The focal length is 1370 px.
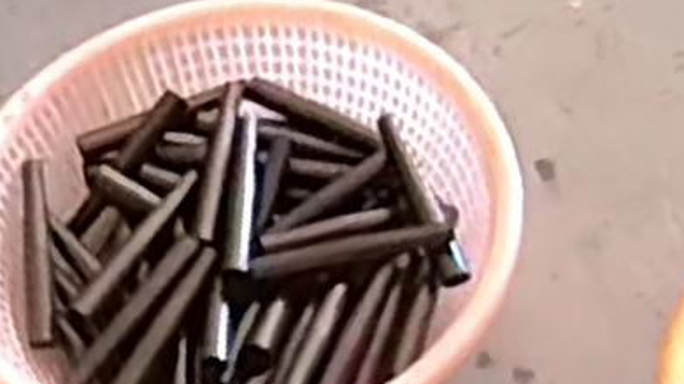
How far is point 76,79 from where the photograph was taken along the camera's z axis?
1087mm

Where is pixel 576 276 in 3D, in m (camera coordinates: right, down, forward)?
(0.180, 0.065, 1.063)

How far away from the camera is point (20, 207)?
1029 mm

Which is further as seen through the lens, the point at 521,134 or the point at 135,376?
the point at 521,134

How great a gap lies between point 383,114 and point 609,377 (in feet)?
0.868

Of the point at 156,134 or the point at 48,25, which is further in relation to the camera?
the point at 48,25

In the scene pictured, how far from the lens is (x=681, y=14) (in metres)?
1.224

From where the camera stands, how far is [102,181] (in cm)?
106.4

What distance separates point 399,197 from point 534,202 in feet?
0.375

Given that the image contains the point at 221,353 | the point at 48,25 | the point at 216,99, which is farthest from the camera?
the point at 48,25

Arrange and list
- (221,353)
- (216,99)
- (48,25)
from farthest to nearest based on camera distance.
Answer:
1. (48,25)
2. (216,99)
3. (221,353)

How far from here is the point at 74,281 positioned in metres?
1.025

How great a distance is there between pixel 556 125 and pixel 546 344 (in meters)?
0.221

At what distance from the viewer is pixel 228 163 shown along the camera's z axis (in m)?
1.047

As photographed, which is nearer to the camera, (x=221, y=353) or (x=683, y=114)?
(x=221, y=353)

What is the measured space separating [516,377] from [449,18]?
367mm

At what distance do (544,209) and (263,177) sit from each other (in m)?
0.232

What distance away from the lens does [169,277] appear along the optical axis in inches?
39.68

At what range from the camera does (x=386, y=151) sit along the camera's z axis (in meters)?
1.056

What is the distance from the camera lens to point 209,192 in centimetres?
103.6

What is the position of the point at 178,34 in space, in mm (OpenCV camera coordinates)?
(-134, -129, 1107)

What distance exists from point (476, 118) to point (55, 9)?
1.599 feet

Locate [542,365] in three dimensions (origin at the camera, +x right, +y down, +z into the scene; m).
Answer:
(0.147, 0.127, 1.012)
